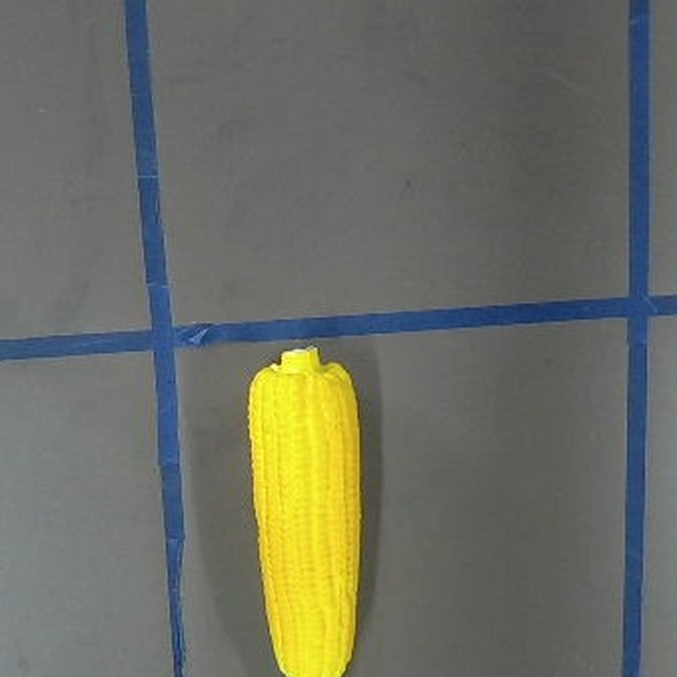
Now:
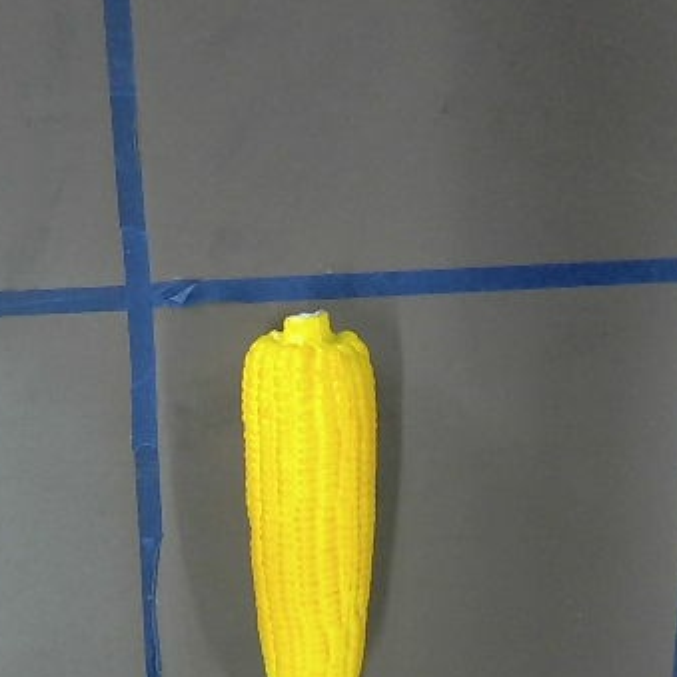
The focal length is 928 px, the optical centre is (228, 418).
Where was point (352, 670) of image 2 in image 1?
[345, 644]
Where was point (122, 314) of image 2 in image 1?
[149, 353]
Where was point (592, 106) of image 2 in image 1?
[528, 177]
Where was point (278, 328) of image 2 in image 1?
[277, 361]
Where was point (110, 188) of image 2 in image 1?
[139, 252]
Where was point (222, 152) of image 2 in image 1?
[229, 221]
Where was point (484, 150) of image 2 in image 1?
[441, 214]
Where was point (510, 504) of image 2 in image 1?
[476, 506]
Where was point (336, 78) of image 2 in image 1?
[319, 160]
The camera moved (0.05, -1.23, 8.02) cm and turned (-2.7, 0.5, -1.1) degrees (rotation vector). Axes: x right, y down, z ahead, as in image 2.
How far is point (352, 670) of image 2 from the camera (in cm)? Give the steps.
In image 1: (345, 644)
Lens distortion: small
Without the rotation = (345, 644) rotated by (2.7, -0.5, 1.1) degrees = (332, 600)
Shift in y = 600 - 670 = -70 px
Pixels from centre = 600 - 418 = 182 px
Depth = (focal length · move down - pixels from centre · move ahead) / shift = (928 · (-1.23) - 182 · 8.02) / (-70) = (-1141.44 - 1459.64) / (-70) = -2601.08 / (-70) = 37.2 cm
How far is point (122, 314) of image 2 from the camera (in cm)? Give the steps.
In image 1: (149, 353)
Lens distortion: small
Without the rotation = (149, 353) rotated by (2.7, -0.5, 1.1) degrees = (142, 307)
Shift in x = 142 - 122 = 20 px
Pixels from centre = 142 - 228 = -86 px
Depth = (focal length · move right - pixels from centre · move ahead) / shift = (928 · 0.05 - (-86) · 8.02) / 20 = (46.4 - (-689.72)) / 20 = 736.12 / 20 = 36.8 cm
